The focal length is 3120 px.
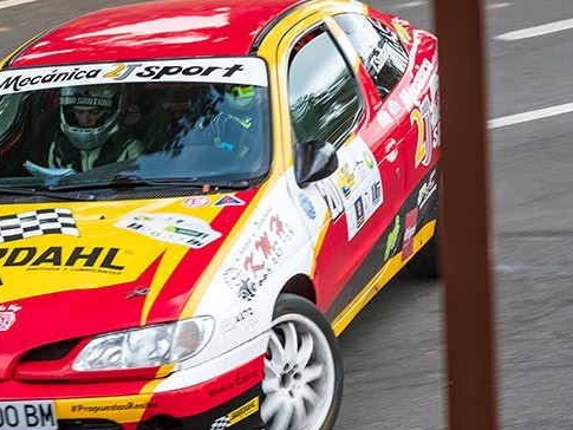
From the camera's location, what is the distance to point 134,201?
494 inches

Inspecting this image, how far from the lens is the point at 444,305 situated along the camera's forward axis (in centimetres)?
705

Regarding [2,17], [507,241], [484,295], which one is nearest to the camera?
[484,295]

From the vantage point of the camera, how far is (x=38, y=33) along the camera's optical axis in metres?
24.5

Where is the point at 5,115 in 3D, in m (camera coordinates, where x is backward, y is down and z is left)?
(-13.83, -0.44, 1.25)

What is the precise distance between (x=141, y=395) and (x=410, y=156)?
4.02 m

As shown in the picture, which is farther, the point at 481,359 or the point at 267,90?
the point at 267,90

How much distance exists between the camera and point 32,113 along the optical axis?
44.9ft

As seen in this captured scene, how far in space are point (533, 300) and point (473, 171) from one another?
807 centimetres

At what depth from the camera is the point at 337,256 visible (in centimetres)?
1314

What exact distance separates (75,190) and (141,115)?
639 mm

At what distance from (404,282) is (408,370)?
2175 millimetres

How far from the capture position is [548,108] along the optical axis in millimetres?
19977

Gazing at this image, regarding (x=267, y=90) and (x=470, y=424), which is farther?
(x=267, y=90)

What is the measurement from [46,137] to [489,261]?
6.78 meters

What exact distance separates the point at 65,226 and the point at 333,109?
2.10m

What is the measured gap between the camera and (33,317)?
444 inches

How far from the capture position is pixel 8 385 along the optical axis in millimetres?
11107

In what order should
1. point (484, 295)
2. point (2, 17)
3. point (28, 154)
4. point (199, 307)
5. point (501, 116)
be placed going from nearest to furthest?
1. point (484, 295)
2. point (199, 307)
3. point (28, 154)
4. point (501, 116)
5. point (2, 17)

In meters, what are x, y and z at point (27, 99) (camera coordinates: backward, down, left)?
(-13.83, -0.51, 1.15)

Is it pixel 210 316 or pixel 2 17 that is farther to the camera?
pixel 2 17

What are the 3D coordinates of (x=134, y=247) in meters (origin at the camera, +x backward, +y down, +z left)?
(-11.87, 0.12, 0.58)

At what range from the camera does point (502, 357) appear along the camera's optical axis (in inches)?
540
